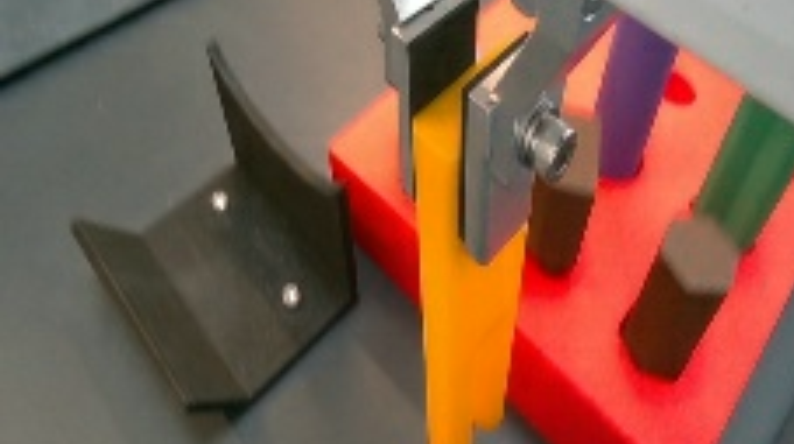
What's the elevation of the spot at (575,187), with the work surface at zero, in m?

0.100

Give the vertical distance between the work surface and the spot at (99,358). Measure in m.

0.000

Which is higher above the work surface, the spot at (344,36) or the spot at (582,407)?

spot at (582,407)

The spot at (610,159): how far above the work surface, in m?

0.061

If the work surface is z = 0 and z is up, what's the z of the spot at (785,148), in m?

0.110

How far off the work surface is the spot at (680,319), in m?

0.085

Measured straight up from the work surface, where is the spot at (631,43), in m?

0.113

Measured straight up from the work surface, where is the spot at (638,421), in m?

0.050

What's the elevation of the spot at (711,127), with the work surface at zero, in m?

0.050

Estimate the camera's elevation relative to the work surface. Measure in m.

0.269

